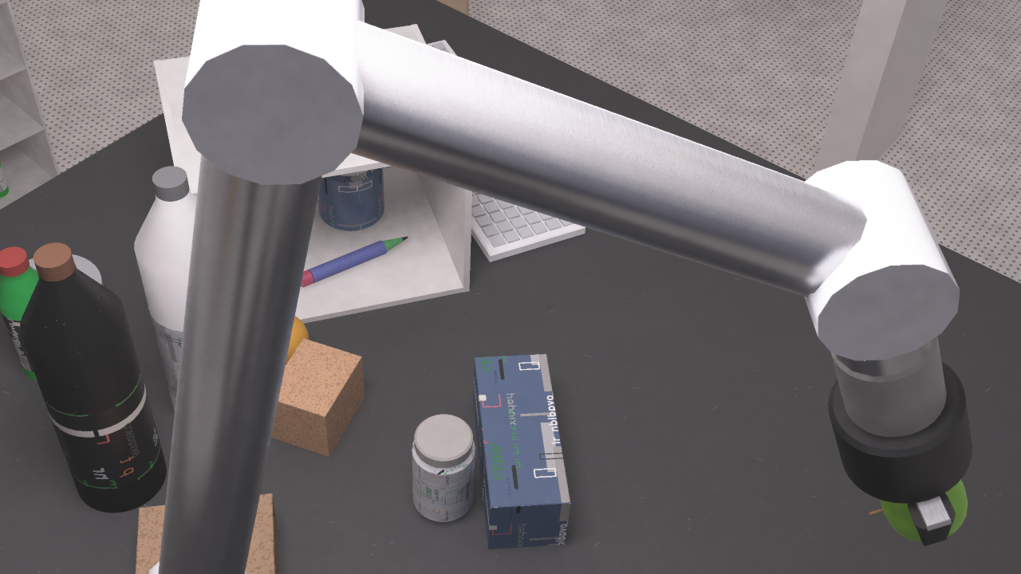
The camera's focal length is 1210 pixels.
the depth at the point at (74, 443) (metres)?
1.11 m

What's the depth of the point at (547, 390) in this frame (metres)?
1.23 m

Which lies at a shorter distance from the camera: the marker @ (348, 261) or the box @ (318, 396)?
the box

